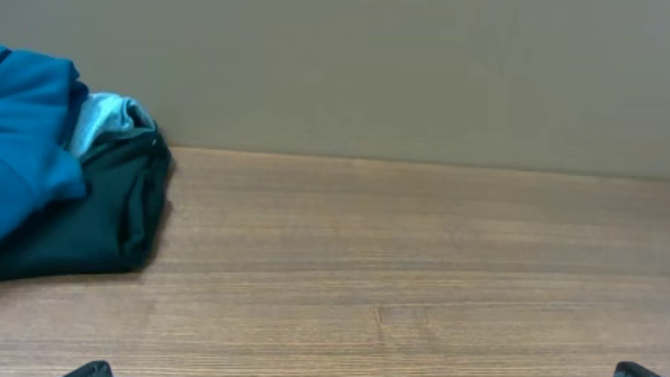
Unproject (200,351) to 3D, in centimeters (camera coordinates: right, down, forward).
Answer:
(-8.7, 10.6, 32.9)

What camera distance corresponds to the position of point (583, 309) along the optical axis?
40.6 cm

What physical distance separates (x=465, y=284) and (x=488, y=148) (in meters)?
0.267

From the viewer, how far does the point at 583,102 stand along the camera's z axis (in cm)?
61.1

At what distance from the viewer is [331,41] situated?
0.553 metres

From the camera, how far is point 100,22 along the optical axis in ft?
1.734

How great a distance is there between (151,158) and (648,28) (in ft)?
1.864

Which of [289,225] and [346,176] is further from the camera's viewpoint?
[346,176]

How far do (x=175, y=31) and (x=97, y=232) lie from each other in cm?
25.1

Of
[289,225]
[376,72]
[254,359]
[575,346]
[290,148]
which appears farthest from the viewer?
[290,148]

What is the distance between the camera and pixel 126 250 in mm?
386

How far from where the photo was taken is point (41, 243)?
0.372 m

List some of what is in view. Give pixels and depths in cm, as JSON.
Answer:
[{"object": "brown wall", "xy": [491, 36], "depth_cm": 56.1}]

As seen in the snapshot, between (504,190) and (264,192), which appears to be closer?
(264,192)

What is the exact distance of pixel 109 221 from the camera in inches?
15.19

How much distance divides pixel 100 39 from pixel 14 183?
0.227 meters

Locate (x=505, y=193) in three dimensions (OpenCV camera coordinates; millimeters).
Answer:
(202, 7, 585)

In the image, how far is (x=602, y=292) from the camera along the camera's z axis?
42.9 cm
